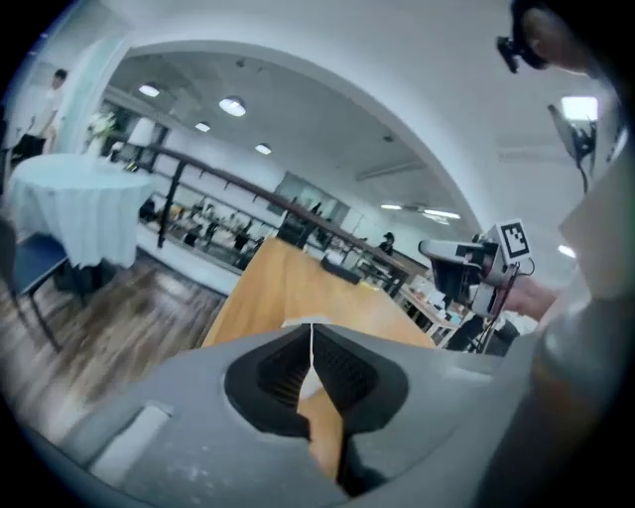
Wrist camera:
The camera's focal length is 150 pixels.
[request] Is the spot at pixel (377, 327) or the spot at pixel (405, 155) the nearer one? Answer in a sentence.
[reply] The spot at pixel (377, 327) is closer.
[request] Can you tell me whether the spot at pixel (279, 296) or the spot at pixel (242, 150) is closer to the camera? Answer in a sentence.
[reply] The nearer one is the spot at pixel (279, 296).
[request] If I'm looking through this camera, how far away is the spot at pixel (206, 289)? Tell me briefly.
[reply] 1.20 m or so.
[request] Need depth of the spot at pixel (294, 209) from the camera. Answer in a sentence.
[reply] I'd estimate 1.18 m.
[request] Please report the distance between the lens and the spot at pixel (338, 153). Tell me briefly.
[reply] Roughly 4.54 m.
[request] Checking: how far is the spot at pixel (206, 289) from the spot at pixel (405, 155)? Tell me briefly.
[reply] Straight line: 4.73 m.
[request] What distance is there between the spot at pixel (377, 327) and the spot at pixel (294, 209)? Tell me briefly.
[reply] 1.00 m
